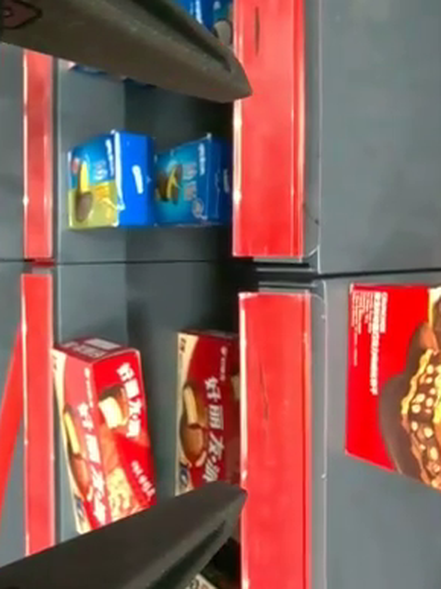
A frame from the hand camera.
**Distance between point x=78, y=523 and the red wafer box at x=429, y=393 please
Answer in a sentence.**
The actual distance between point x=78, y=523 and the red wafer box at x=429, y=393 is close to 0.502 m.

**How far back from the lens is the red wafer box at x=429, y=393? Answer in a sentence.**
The estimated depth of the red wafer box at x=429, y=393 from the camera is 0.236 m.

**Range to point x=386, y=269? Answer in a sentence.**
Along the camera's viewing axis, point x=386, y=269 is 0.302 m out.

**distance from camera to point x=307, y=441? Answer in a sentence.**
The camera is separated from point x=307, y=441 by 0.266 m.

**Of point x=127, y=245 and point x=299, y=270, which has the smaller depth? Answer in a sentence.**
Comparing point x=127, y=245 and point x=299, y=270, the smaller distance from the camera belongs to point x=299, y=270.

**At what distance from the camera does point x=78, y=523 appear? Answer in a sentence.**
The distance between the lens and point x=78, y=523 is 0.600 m.

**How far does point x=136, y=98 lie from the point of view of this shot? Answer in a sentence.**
Point x=136, y=98 lies at roughly 0.624 m from the camera.

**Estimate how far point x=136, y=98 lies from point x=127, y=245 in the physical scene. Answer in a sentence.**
The real-world distance between point x=127, y=245 and point x=136, y=98 is approximately 0.191 m.

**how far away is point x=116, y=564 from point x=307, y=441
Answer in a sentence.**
Between point x=307, y=441 and point x=116, y=564, the distance is 0.185 m.

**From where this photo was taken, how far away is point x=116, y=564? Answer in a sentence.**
Point x=116, y=564 lies at roughly 0.095 m from the camera.

